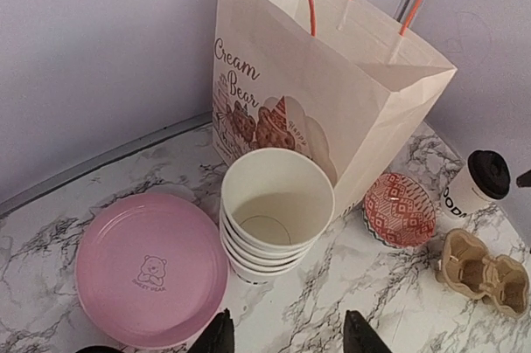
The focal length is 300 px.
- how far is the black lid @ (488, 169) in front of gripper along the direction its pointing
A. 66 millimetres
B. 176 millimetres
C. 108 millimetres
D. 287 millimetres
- D
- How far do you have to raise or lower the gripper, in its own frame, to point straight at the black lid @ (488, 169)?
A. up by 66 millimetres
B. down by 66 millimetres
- B
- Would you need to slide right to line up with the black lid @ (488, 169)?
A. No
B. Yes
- B
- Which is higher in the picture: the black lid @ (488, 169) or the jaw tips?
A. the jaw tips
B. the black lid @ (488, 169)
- B
